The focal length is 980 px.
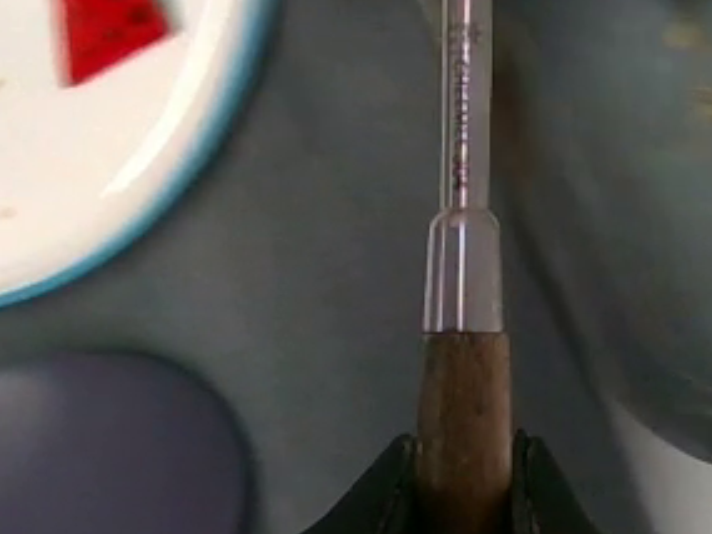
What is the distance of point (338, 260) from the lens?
23.5 centimetres

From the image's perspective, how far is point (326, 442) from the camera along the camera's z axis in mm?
249

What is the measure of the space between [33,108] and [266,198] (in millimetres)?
59

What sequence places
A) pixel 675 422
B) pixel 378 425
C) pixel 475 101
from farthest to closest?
pixel 378 425
pixel 675 422
pixel 475 101

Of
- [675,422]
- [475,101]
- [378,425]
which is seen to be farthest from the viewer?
[378,425]

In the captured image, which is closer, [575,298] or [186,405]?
[575,298]

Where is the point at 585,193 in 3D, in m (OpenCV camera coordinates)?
(0.052, -0.017, 0.218)

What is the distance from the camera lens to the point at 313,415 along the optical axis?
0.25 meters

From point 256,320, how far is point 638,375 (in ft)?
0.31

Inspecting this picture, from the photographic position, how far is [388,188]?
22.6 cm

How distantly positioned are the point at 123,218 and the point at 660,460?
13.8cm

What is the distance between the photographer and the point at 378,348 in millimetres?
236

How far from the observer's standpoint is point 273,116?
0.23 meters

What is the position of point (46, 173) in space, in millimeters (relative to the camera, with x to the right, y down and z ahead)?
(-72, -22, 249)

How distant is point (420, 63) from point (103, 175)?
80 mm

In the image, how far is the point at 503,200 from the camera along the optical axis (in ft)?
0.71

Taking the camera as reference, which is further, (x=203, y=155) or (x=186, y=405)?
(x=186, y=405)

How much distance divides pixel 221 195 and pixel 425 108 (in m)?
0.06

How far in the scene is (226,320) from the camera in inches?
9.83

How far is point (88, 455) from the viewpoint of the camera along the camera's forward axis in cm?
20.2

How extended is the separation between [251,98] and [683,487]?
138mm

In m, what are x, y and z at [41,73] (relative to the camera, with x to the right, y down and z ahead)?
(-0.072, -0.044, 0.245)
